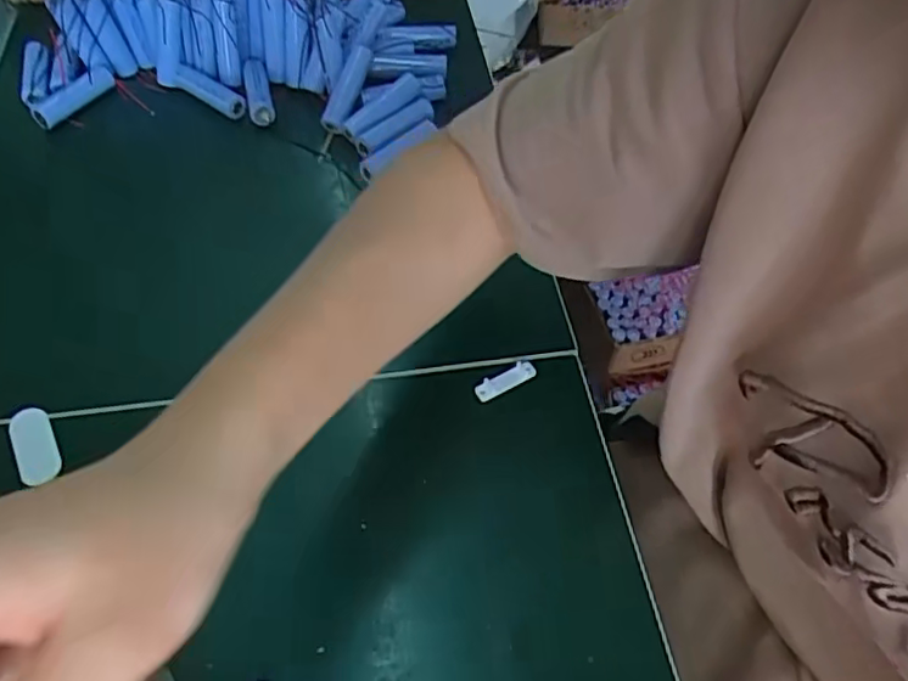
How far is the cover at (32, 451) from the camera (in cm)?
38.6
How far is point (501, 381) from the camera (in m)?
0.40
